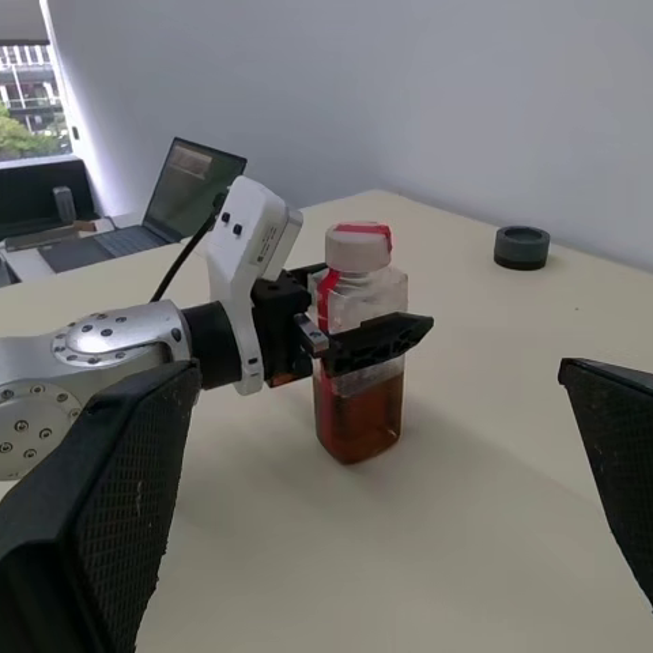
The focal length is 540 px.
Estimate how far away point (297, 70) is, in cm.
87.1
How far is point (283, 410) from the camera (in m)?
0.413
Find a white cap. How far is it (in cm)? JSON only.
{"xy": [355, 245], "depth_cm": 28.2}
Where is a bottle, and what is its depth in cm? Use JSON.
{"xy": [358, 404], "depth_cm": 33.2}
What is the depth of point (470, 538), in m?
0.308
